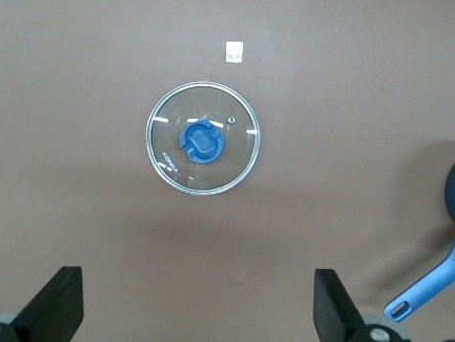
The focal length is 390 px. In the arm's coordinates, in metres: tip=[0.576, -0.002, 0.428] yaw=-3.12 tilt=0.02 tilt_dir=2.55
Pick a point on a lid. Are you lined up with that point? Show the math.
Lid: pixel (203, 139)
Going straight down, the gripper lands at: (214, 144)
Gap right in the picture ≈ -0.016 m
Gap up in the picture ≈ 0.007 m
Picture right, in the arm's axes = (cos(yaw), sin(yaw)) = (cos(-3.12), sin(-3.12)) = (-1.000, -0.022)
Picture up, in the arm's axes = (-sin(yaw), cos(yaw)) = (0.022, -1.000)
Move = gap right * picture right + gap up * picture up = -0.016 * (-1.000, -0.022) + 0.007 * (0.022, -1.000) = (0.016, -0.007) m
Target = tip + move = (0.576, -0.002) + (0.016, -0.007) = (0.592, -0.009) m
Length of the move = sqrt(0.016^2 + (-0.007)^2) = 0.017 m
Lined up (within 0.02 m)? 0.017 < 0.02, so yes
